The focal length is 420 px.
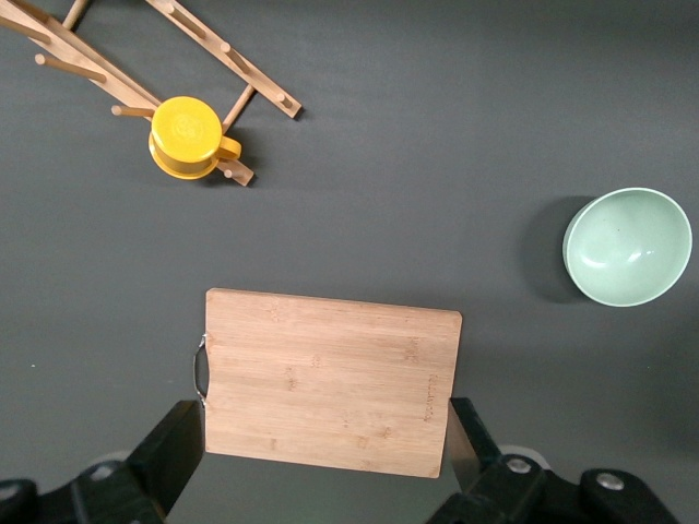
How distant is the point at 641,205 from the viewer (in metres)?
0.484

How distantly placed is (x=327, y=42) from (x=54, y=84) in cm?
34.4

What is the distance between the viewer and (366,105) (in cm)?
50.6

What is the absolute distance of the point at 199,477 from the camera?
617 mm

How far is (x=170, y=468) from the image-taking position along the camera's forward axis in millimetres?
125

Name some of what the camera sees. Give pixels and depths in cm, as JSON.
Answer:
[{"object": "board", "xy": [328, 383], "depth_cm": 56.3}]

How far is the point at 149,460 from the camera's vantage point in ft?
0.374

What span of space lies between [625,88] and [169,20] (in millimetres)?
540

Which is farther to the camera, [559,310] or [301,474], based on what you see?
[301,474]

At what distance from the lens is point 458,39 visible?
486mm

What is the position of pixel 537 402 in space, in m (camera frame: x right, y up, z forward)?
(0.248, -0.182, 0.565)

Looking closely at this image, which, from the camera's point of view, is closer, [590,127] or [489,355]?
[590,127]

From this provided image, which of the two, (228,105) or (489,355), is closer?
(228,105)

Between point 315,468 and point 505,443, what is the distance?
0.880 feet

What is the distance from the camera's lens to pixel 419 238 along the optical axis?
53.3cm

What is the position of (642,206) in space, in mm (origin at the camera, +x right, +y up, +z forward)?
(335, 69, 484)

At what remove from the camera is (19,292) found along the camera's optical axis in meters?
0.577

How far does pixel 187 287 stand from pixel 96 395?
8.60 inches
